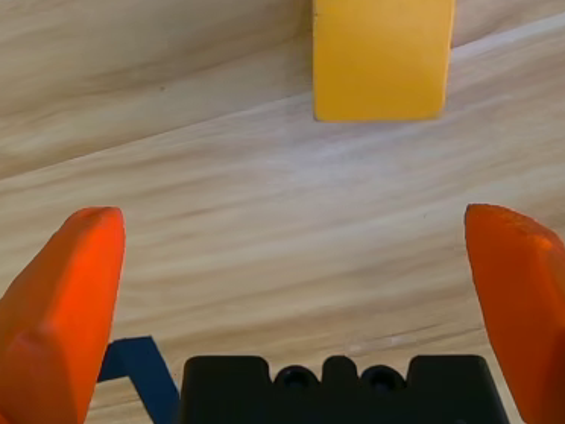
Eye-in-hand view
The segment joining the surface at x=199, y=234 and the surface at x=444, y=140 has a length of 0.103 metres.
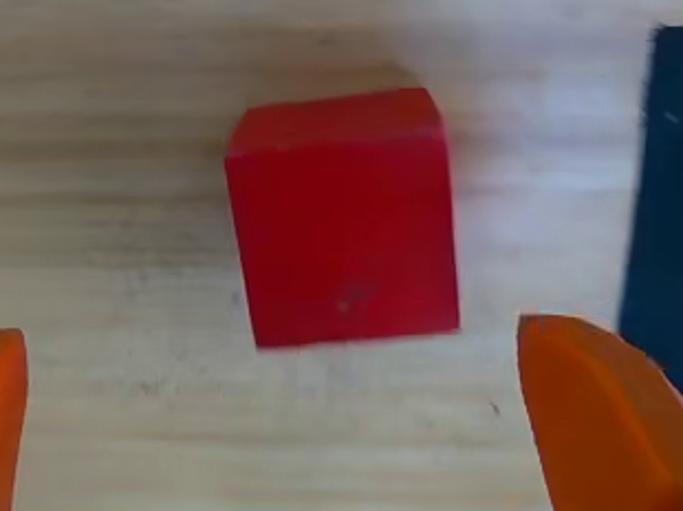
The segment joining the surface at x=492, y=247 and the surface at x=640, y=247 has a length of 0.032 metres.
